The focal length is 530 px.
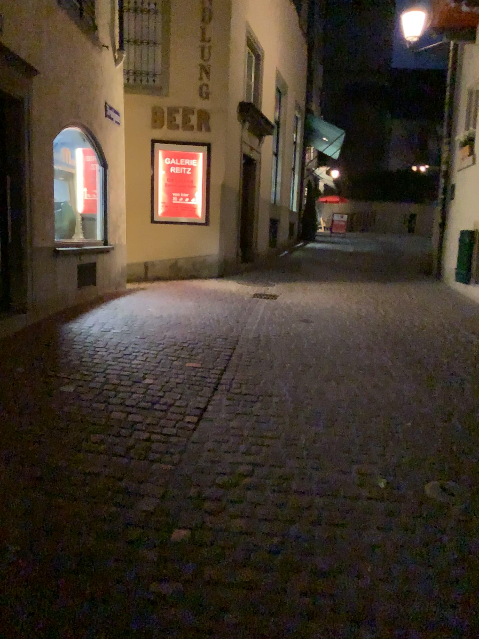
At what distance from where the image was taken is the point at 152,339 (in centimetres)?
488

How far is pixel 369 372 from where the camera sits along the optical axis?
14.0ft

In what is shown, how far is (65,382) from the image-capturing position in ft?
12.0

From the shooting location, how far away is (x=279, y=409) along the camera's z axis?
3447mm

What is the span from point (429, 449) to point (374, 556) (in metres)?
1.05

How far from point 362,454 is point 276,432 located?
1.70 ft

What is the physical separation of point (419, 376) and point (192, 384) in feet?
5.90

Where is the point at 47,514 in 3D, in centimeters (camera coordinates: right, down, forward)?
(-77, 82, 213)

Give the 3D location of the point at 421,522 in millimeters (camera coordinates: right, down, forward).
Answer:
(771, 881, 2215)

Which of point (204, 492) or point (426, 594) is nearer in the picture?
point (426, 594)

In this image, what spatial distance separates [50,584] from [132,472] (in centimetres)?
81

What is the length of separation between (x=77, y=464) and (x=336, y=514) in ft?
4.07

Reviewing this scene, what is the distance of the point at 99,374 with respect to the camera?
384 cm

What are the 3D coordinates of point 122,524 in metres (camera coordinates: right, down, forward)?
(-0.48, 0.87, 2.16)

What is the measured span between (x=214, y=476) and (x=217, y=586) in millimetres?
760

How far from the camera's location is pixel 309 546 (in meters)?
2.05

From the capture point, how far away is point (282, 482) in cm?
253

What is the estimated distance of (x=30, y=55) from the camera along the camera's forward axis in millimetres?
4656

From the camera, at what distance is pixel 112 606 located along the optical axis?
1.72 m
